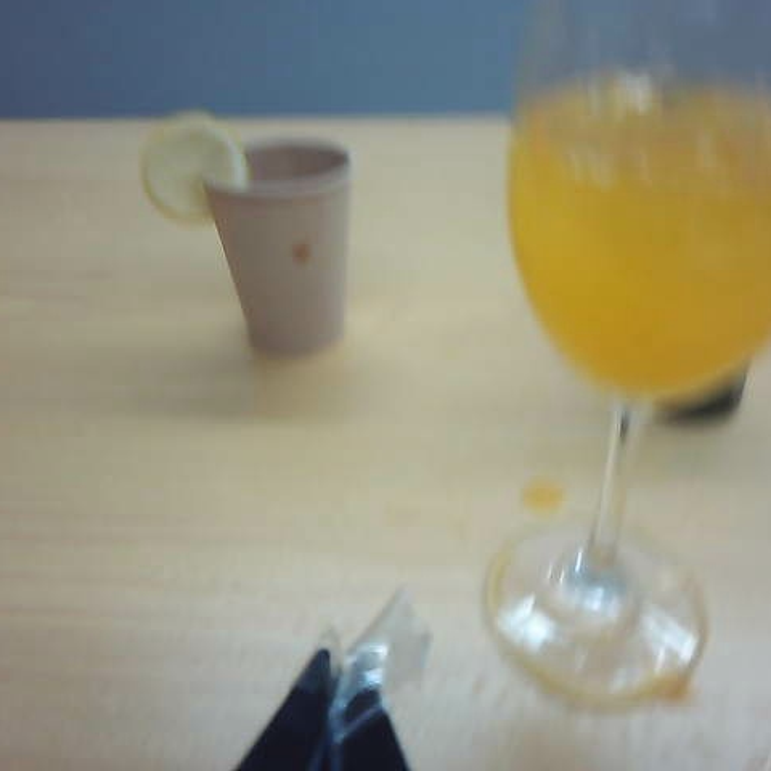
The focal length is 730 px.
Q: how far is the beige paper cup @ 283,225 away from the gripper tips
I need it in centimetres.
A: 27.4 cm
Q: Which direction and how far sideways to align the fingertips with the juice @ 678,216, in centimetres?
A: right 6.0 cm
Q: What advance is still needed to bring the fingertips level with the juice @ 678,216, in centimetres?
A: 7.5 cm
